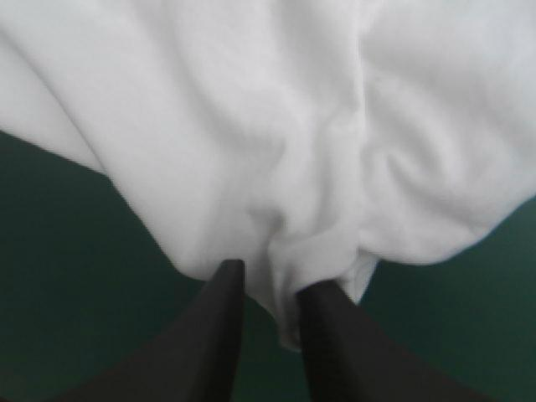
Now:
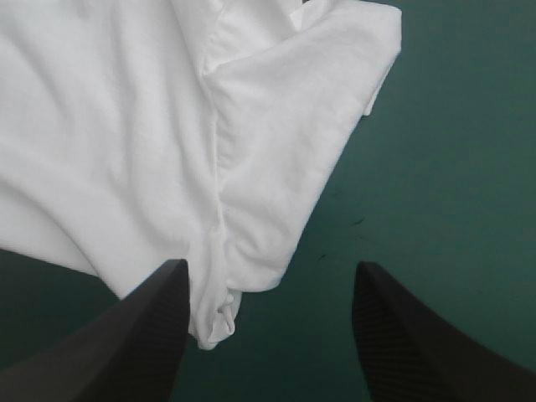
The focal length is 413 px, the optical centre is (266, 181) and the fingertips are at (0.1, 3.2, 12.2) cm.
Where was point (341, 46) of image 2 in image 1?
out of view
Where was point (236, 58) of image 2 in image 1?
out of view
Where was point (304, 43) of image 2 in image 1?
out of view
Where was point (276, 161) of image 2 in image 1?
out of view
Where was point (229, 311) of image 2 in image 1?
[350, 292]
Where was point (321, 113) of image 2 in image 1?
out of view
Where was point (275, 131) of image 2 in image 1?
out of view
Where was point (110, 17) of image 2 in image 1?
out of view
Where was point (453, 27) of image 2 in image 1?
out of view
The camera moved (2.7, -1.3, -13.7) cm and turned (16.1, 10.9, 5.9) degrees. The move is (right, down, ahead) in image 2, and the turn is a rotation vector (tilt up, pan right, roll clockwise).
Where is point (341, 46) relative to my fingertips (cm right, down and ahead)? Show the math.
Match in image 1: out of view, so can't triangulate
Depth by eye: about 24.0 cm
Right of the camera = (x - centre x) * depth / focal length = (341 - 266) * 24.0 / 413 = 4.4 cm
Down from the camera = (y - centre y) * depth / focal length = (46 - 181) * 24.0 / 413 = -7.8 cm
From the fingertips = (right, down, depth) - fingertips = (4.4, -7.8, 24.0) - (0.1, 3.2, 12.2) = (4.3, -11.0, 11.8) cm
Between the fingers? no
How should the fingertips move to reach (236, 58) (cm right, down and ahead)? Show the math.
Match in image 1: out of view, so can't triangulate
Depth by eye: about 25.0 cm
Right of the camera = (x - centre x) * depth / focal length = (236 - 266) * 25.0 / 413 = -1.8 cm
Down from the camera = (y - centre y) * depth / focal length = (58 - 181) * 25.0 / 413 = -7.4 cm
From the fingertips = (right, down, depth) - fingertips = (-1.8, -7.4, 25.0) - (0.1, 3.2, 12.2) = (-1.9, -10.6, 12.8) cm
Between the fingers? no
